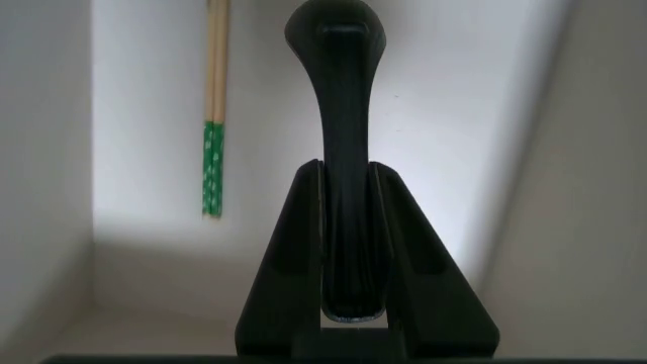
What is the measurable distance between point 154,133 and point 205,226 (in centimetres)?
8.2

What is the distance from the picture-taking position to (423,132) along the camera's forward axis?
254 millimetres

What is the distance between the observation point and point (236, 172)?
0.254 meters

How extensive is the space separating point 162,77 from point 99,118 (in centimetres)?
5.8

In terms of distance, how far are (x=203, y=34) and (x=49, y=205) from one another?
0.503 ft

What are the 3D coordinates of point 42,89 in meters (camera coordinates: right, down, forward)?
(-0.167, -0.055, 0.196)

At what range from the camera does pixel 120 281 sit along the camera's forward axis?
279 millimetres

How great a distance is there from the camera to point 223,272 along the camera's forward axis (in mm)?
278

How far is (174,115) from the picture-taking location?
0.795ft

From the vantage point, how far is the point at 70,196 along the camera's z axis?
0.233 meters

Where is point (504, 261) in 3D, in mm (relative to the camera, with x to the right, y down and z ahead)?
(150, 66, 268)

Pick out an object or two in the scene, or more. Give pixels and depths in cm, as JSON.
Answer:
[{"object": "chopsticks", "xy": [215, 111], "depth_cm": 23.9}]

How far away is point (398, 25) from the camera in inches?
9.10

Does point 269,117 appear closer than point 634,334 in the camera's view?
No

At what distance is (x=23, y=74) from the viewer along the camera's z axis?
181 mm

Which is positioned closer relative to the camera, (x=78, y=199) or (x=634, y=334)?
(x=634, y=334)
